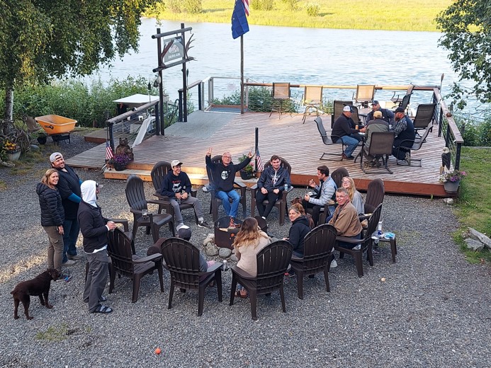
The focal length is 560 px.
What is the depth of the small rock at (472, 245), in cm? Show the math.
Endpoints: (463, 240), (484, 246)
Real size ~ 28.6 cm
Size in the image = sqrt((484 - 463)**2 + (246 - 240)**2) = 22 px
Distance = focal length * real size / size in the image = 560 * 28.6 / 22 = 728.0 cm
